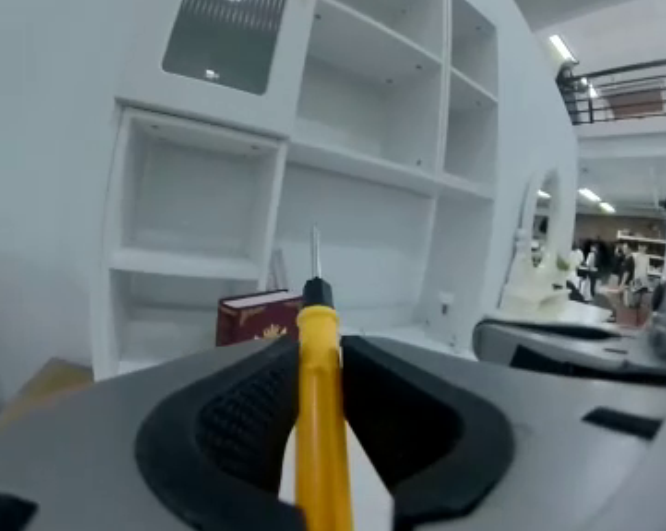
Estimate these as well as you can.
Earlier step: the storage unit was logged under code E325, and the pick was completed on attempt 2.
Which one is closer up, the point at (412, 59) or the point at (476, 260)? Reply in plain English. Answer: the point at (412, 59)
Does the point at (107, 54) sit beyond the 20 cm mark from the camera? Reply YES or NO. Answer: YES
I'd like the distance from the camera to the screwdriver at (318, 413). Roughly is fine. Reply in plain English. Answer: 11 cm from the camera.
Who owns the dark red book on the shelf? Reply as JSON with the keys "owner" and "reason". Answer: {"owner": null, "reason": "The photo doesn't show who the book belongs to."}
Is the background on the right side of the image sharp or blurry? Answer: Somewhat blurry.
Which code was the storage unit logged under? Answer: E325
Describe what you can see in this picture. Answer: A gripper with black fingers holds a yellow-handled tool with a metal shaft in front of a mostly empty white shelving unit, with people in a large indoor space in the background on the right.
